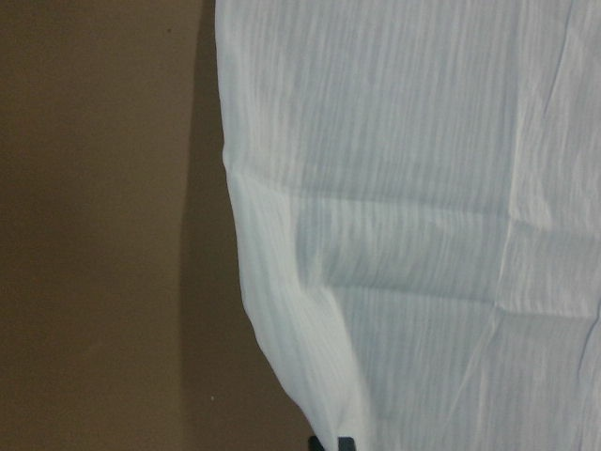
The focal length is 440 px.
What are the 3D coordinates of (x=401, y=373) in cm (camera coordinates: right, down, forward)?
(4.7, 6.7, 20.3)

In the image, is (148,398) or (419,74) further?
(419,74)

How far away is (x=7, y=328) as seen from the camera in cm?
17.3

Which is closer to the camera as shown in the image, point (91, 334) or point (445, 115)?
point (91, 334)

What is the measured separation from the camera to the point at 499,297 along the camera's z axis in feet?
0.695

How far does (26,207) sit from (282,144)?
4.20 inches

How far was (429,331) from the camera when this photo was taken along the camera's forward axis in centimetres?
20.5

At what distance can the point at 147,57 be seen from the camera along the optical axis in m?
0.182

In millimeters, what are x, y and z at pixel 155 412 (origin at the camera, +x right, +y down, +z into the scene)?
(-61, 78, 184)

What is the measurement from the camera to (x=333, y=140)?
0.196 m

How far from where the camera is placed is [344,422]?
17.9cm

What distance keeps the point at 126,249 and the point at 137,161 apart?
0.037 meters

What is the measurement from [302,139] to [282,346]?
0.089 metres

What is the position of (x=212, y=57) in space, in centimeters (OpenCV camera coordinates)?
(-3.8, -7.3, 18.7)

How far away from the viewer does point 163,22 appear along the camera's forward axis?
0.183 m

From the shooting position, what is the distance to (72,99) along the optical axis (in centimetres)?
17.7

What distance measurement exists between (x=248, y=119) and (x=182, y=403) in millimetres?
125

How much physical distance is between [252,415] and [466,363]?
0.340 ft

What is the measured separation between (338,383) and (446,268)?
0.077 meters

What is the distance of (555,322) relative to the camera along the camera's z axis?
0.218 metres
